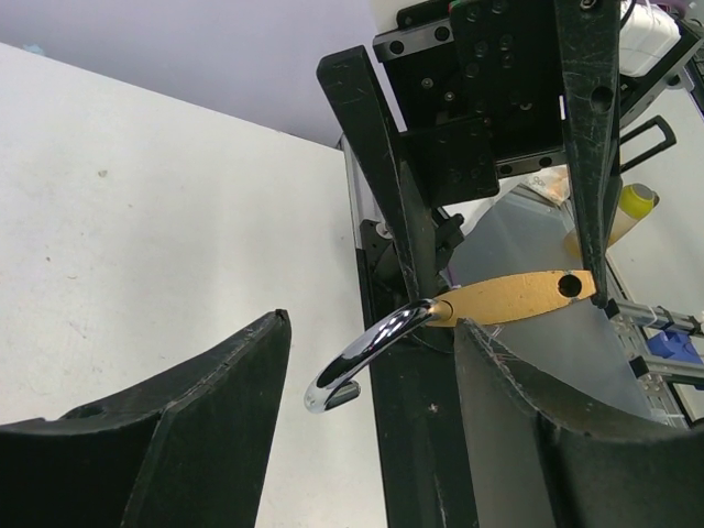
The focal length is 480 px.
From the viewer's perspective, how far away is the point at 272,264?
0.590 metres

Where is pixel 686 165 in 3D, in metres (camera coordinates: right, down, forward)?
(1.675, -0.493, 2.251)

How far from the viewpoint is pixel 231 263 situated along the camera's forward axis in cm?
56.4

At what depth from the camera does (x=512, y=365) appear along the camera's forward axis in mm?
98

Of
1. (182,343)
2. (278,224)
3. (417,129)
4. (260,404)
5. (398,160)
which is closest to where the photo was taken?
(260,404)

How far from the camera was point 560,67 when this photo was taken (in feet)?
0.633

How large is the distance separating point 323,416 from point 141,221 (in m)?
0.295

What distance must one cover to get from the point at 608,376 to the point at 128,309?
702 millimetres

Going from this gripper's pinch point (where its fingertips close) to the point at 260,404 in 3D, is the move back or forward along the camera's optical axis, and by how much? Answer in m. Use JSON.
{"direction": "back", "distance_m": 0.030}

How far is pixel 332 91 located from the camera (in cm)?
20.1

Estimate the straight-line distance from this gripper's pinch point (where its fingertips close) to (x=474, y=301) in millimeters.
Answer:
54

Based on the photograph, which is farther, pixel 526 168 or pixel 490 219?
pixel 490 219

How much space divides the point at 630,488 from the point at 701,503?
0.011m

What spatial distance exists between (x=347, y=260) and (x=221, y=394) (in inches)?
21.87

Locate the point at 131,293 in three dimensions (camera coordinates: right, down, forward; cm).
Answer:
(-22.0, 2.9, 49.1)

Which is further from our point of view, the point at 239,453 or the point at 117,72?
the point at 117,72

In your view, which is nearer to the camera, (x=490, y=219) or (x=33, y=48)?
(x=33, y=48)

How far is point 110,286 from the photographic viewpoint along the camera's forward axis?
48.7cm

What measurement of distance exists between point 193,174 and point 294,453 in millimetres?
369

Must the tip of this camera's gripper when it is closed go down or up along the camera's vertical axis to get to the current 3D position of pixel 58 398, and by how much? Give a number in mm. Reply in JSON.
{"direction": "down", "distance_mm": 93}

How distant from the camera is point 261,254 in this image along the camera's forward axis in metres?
0.590

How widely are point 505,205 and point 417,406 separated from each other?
52.7 cm

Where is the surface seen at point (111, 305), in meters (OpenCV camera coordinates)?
(-0.231, 0.040, 0.474)

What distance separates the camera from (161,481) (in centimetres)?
7.0

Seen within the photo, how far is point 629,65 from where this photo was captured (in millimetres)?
431

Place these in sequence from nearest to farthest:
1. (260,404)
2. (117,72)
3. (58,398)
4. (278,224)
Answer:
(260,404)
(58,398)
(278,224)
(117,72)

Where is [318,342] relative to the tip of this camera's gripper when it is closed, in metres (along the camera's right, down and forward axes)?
(-0.043, 0.071, 0.400)
